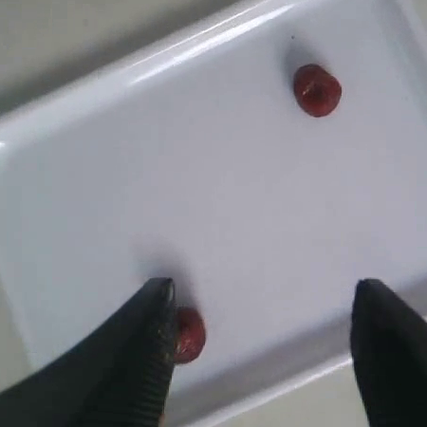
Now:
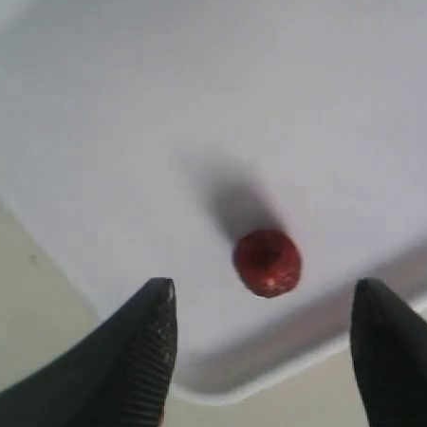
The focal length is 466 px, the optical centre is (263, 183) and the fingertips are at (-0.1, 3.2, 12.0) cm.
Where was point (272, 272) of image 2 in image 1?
[181, 340]
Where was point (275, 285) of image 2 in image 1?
[181, 350]
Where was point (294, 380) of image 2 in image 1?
out of view
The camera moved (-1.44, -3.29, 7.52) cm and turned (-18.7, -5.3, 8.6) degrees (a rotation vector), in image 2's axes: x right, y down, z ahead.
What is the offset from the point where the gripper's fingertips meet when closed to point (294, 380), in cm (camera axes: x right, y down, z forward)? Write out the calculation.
Match in image 1: out of view, so can't triangulate
Depth by eye ≈ 21.0 cm
Right of the camera = (x − centre x) × depth / focal length = (294 − 263) × 21.0 / 466 = 1.4 cm
Down from the camera = (y − centre y) × depth / focal length = (380 − 183) × 21.0 / 466 = 8.9 cm
From the fingertips = (right, down, depth) − fingertips = (1.4, 8.9, 21.0) − (-0.1, 3.2, 12.0) = (1.5, 5.7, 9.0) cm
Between the fingers? no
